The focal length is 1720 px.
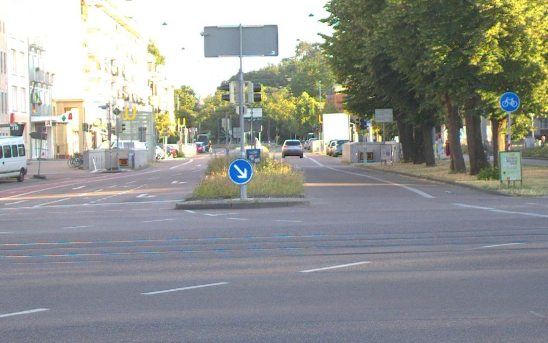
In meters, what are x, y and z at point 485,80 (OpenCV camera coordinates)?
(7.48, -3.19, 60.78)

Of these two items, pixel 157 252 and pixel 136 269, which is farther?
pixel 157 252

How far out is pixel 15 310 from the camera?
1626 centimetres

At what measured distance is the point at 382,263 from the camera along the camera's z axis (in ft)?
68.7

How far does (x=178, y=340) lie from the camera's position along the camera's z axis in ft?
45.0

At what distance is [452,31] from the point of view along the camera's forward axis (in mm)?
59627

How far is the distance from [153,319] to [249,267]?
18.2 feet

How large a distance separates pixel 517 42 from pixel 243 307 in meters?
45.6

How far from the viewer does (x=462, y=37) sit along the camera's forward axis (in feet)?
195

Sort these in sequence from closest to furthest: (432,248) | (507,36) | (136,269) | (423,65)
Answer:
(136,269)
(432,248)
(507,36)
(423,65)

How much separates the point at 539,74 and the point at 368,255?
36.2 meters

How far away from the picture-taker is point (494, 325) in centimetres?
1477

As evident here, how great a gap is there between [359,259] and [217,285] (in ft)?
12.1

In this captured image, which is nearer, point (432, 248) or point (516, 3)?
point (432, 248)

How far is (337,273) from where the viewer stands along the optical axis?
19782mm

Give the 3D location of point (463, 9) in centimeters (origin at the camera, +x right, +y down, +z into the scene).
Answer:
(654, -556, 5948)

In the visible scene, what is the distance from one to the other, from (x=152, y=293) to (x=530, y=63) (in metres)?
42.6

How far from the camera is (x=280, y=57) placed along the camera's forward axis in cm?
4617

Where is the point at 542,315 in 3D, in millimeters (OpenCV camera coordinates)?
(2399, 1272, 15395)

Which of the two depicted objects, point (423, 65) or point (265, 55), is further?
point (423, 65)

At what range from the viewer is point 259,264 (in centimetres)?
2109

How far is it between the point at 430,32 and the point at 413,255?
139 feet

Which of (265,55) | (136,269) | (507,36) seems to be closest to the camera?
(136,269)
